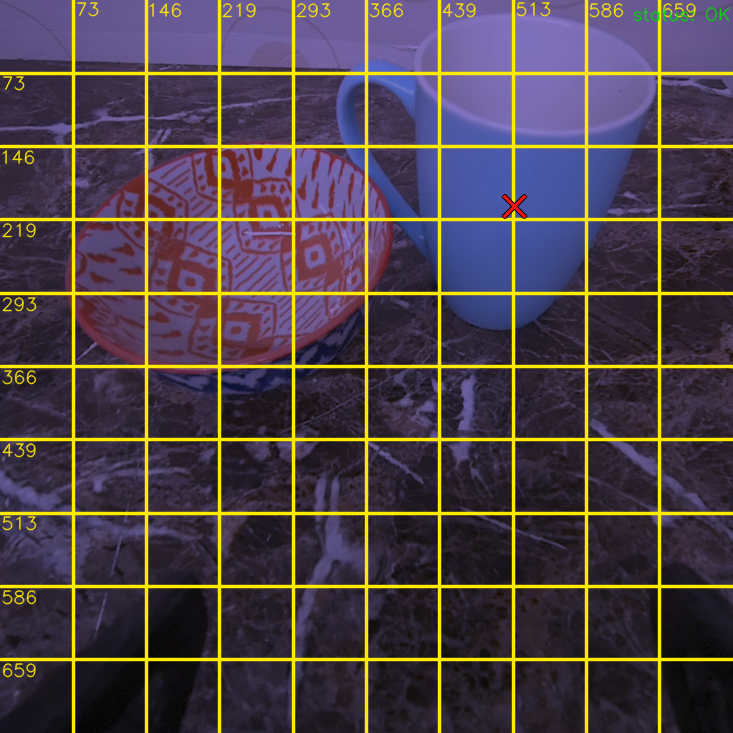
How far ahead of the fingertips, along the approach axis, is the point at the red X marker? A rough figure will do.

10cm.

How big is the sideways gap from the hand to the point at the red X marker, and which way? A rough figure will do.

3cm right.

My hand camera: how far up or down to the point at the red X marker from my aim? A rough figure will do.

5cm up.

